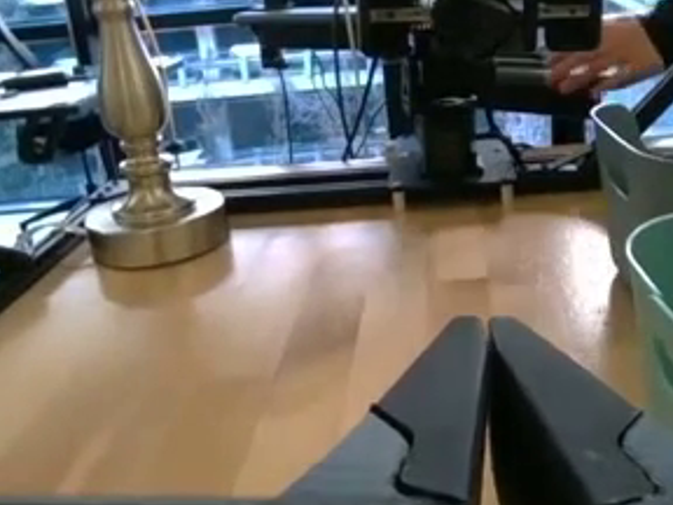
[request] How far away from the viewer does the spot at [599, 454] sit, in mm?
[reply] 65 mm
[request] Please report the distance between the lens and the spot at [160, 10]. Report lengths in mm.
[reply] 3539 mm
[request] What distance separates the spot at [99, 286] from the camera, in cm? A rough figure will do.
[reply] 65 cm
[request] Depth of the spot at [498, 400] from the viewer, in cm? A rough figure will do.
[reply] 9 cm
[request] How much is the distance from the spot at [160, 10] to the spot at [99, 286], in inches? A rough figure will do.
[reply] 125 in
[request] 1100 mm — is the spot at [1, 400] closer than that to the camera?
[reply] yes
